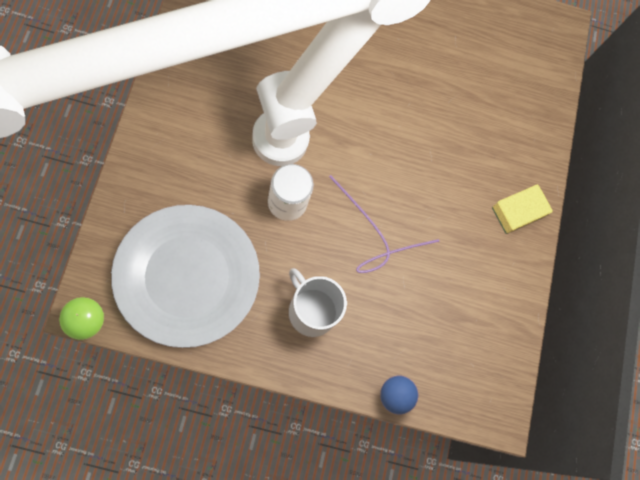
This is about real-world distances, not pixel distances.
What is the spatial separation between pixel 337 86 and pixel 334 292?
0.44 m

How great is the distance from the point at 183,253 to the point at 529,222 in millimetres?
660

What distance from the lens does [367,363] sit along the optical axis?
1.25 m

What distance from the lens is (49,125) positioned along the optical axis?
6.667 ft

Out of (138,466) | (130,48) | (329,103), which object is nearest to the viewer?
(130,48)

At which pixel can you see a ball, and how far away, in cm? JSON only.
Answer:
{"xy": [399, 395], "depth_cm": 118.1}

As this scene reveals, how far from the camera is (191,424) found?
73.33 inches

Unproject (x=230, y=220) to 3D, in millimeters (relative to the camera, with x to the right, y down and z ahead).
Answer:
(-164, -36, 1271)

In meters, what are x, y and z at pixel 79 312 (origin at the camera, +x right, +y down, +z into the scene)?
(-0.399, 0.120, 1.149)

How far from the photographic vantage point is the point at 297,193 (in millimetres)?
1206

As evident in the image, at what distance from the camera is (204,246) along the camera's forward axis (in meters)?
1.27

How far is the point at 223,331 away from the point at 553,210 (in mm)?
694

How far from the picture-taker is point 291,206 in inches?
47.99

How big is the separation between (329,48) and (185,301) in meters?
0.52

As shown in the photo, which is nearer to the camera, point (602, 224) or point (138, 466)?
point (602, 224)

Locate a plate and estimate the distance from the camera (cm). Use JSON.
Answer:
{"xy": [185, 276], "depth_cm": 124.9}

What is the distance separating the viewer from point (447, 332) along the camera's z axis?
4.229 ft

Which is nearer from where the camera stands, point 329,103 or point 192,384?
point 329,103

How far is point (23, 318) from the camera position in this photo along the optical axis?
73.98 inches
